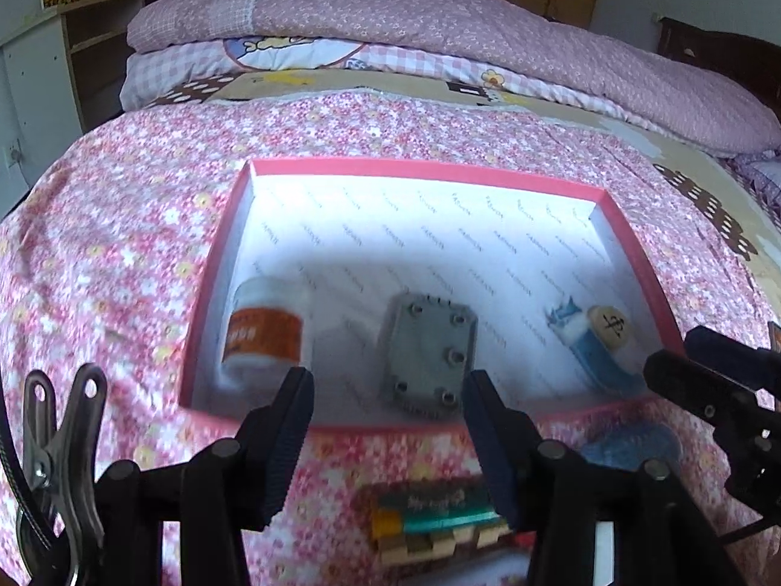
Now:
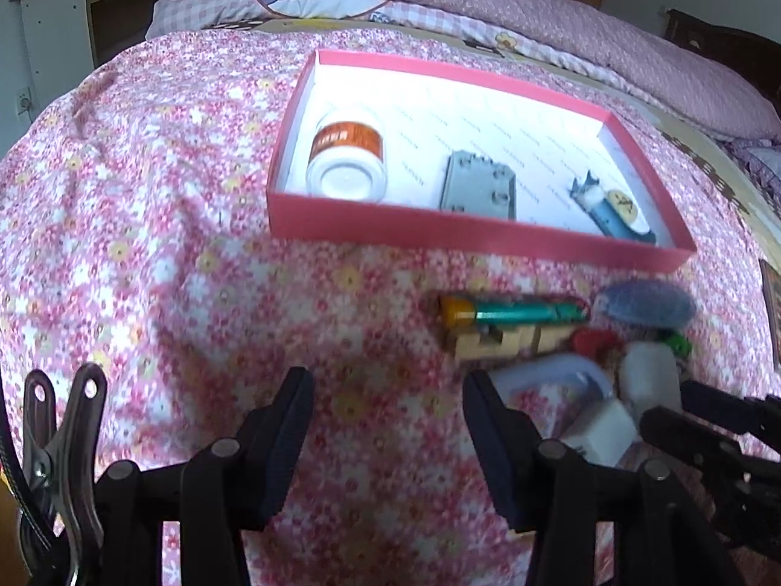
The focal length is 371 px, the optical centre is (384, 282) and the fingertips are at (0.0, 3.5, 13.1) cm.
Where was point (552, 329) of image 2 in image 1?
[492, 528]
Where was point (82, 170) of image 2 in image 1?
[29, 322]
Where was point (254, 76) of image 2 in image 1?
[193, 187]
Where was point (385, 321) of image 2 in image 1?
[315, 523]
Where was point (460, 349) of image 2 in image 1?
[386, 558]
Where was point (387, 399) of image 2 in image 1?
out of view
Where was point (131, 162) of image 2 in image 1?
[72, 313]
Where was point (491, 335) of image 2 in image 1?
[423, 540]
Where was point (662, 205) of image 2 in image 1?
[658, 312]
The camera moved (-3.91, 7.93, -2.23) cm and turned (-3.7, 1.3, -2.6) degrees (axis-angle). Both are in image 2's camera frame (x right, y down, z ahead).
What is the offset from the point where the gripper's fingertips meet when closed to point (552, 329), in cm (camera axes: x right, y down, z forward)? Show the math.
Same point in image 1: (492, 528)
Lens distortion: too large to triangulate
Estimated depth: about 16.1 cm
Right of the camera: about 7.9 cm
Down from the camera: about 2.2 cm
From the fingertips = (right, down, depth) - fingertips = (7.9, 2.2, 16.1) - (0.0, 3.5, 13.1) = (7.9, -1.3, 3.0) cm
Is that point where the fingertips would close? no
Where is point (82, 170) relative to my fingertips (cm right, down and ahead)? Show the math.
Same point in image 1: (29, 322)
Lens distortion: too large to triangulate
Estimated depth: about 17.5 cm
Right of the camera: about -19.9 cm
Down from the camera: about -7.4 cm
From the fingertips = (right, down, depth) - fingertips = (-19.9, -7.4, 17.5) - (0.0, 3.5, 13.1) = (-19.9, -10.9, 4.4) cm
Is that point where the fingertips would close? no
